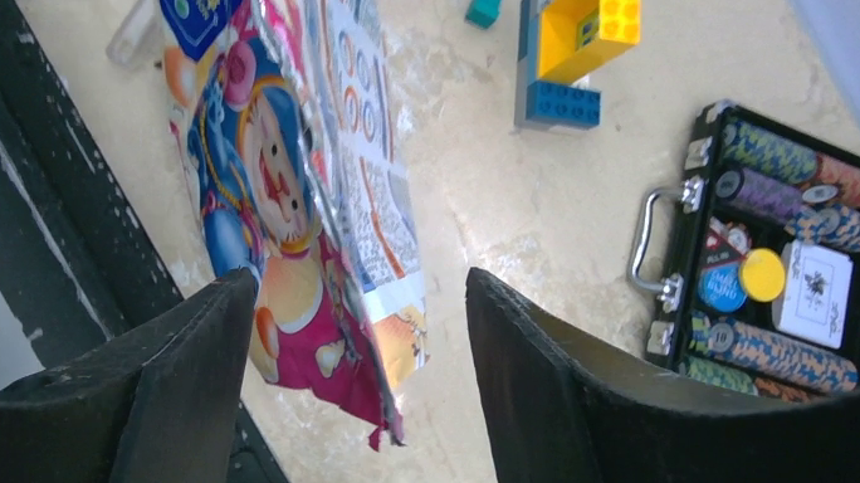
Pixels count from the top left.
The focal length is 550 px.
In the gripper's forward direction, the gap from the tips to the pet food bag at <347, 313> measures 3.4 centimeters.
